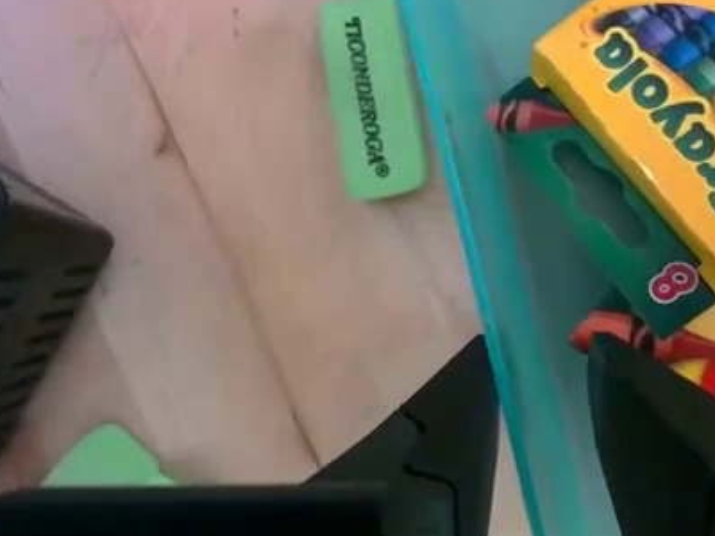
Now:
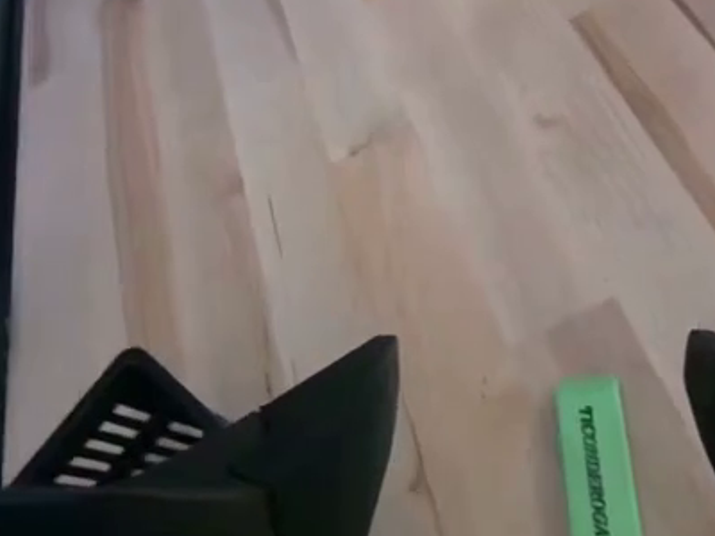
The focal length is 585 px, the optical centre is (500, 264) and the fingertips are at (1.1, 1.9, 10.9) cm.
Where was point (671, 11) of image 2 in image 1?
out of view
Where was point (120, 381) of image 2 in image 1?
out of view
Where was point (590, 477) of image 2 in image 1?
[361, 101]
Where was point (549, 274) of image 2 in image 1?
out of view
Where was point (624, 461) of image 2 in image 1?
[401, 82]
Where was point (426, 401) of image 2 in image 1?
[164, 54]
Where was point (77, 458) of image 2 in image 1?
out of view
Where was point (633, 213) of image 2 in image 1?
out of view
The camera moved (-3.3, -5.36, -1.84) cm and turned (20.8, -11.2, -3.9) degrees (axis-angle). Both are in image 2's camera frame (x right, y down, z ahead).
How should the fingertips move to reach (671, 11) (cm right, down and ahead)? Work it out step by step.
Same point in image 1: out of view, so can't triangulate
Depth: about 26.1 cm
Right of the camera = (x - centre x) * depth / focal length = (671 - 500) * 26.1 / 585 = 7.6 cm
Down from the camera = (y - centre y) * depth / focal length = (11 - 264) * 26.1 / 585 = -11.3 cm
From the fingertips = (right, down, depth) - fingertips = (7.6, -11.3, 26.1) - (1.1, 1.9, 10.9) = (6.5, -13.2, 15.2) cm
Is that point where the fingertips would close? no
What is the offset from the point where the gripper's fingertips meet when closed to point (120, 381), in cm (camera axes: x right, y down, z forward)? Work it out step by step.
Same point in image 1: out of view, so can't triangulate
Depth: about 19.5 cm
Right of the camera = (x - centre x) * depth / focal length = (120 - 500) * 19.5 / 585 = -12.7 cm
Down from the camera = (y - centre y) * depth / focal length = (381 - 264) * 19.5 / 585 = 3.9 cm
From the fingertips = (right, down, depth) - fingertips = (-12.7, 3.9, 19.5) - (1.1, 1.9, 10.9) = (-13.8, 2.0, 8.6) cm
Is that point where the fingertips would close? no
